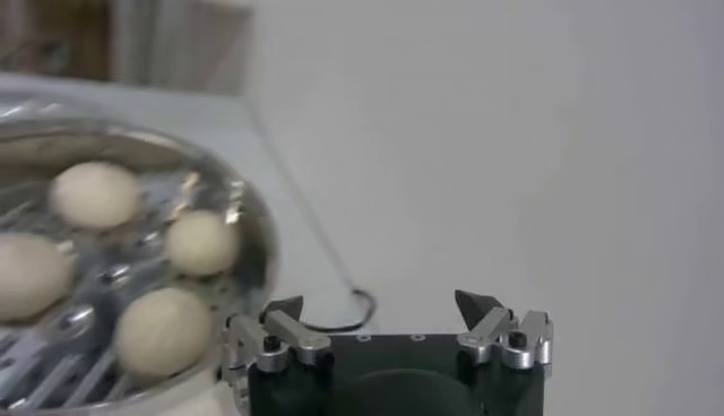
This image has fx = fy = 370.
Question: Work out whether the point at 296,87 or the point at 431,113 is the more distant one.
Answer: point at 296,87

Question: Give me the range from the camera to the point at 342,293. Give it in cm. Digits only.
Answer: 66.2

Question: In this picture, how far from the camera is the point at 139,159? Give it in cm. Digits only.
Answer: 43.0

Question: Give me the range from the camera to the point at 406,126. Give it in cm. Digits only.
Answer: 56.6

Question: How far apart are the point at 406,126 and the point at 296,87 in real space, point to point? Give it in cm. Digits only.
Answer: 31.2

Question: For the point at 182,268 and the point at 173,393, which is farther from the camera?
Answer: point at 182,268

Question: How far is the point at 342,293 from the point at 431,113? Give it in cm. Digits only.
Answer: 34.0

